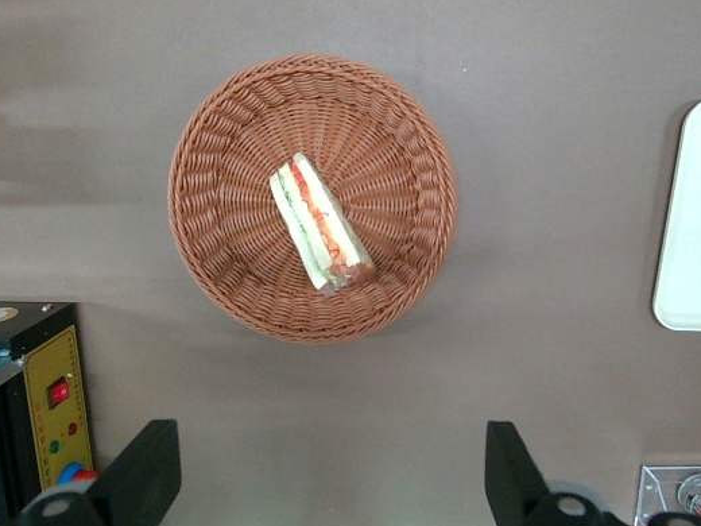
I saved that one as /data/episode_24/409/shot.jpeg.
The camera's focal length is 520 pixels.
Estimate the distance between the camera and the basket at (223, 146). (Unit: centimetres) 56.1 centimeters
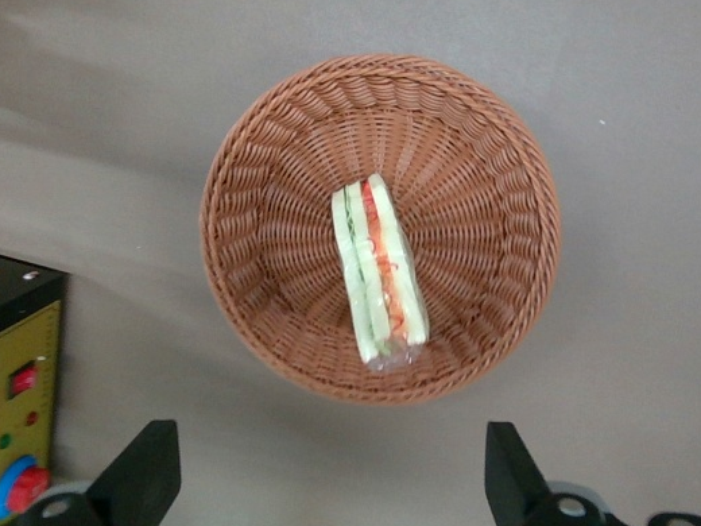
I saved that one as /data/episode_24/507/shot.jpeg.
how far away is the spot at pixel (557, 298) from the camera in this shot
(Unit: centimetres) 47.6 centimeters
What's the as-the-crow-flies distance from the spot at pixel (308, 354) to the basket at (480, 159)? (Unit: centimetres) 23.1 centimeters
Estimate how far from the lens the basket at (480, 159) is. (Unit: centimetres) 44.1 centimeters
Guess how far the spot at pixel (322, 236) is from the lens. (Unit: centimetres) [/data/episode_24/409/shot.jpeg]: 49.0 centimeters
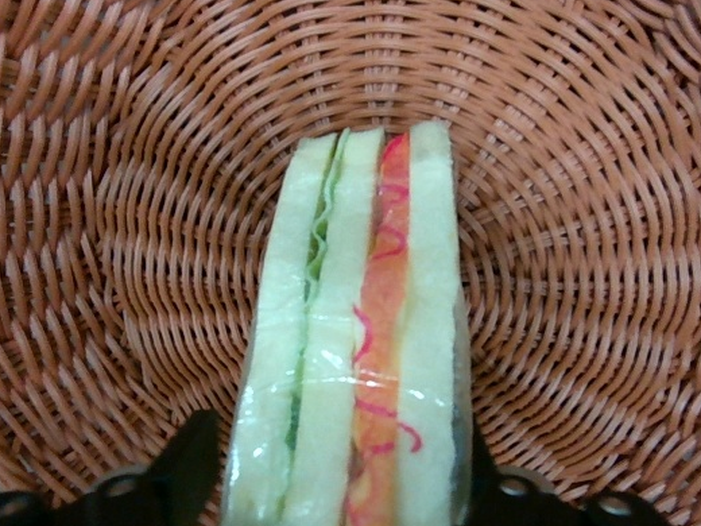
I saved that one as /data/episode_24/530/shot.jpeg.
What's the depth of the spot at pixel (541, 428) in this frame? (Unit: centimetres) 18.8 centimeters
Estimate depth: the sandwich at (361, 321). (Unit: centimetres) 12.1 centimeters
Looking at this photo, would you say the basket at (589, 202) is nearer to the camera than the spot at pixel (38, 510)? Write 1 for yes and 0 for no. 0
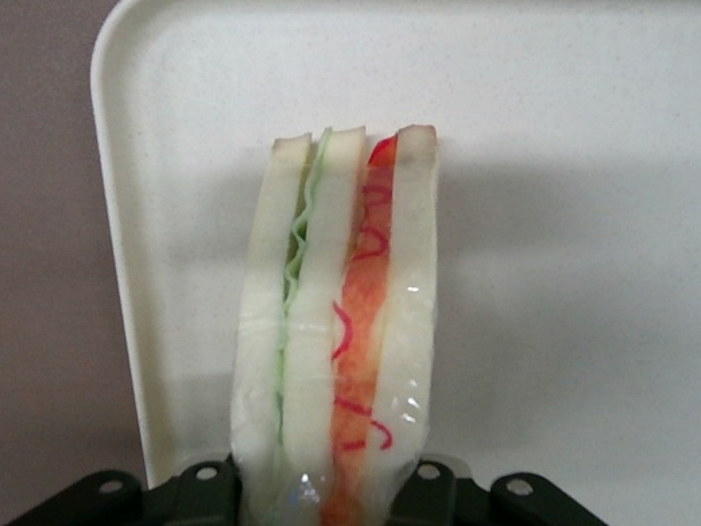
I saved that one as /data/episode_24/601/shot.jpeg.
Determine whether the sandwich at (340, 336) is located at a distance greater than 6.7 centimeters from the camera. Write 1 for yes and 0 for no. 1
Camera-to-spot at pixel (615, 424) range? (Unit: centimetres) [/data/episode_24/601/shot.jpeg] 20.2 centimeters
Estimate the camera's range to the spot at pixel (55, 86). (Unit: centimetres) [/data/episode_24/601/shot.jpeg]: 17.3 centimeters
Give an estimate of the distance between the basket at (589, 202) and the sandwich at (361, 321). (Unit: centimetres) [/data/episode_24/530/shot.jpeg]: 9.1 centimeters
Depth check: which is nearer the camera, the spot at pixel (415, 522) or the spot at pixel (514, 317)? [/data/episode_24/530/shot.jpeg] the spot at pixel (415, 522)
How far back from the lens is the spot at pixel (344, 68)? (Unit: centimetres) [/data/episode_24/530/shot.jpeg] 16.7 centimeters
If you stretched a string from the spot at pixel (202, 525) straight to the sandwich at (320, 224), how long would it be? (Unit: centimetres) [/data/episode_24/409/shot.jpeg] 45.6 centimeters
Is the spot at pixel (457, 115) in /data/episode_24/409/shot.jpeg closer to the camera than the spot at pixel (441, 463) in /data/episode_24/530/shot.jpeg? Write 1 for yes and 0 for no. 0
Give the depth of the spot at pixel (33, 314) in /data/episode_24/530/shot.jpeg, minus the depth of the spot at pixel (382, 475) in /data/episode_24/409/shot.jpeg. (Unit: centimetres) -47.4 centimeters
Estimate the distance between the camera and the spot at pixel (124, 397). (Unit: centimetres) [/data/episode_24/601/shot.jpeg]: 20.3 centimeters
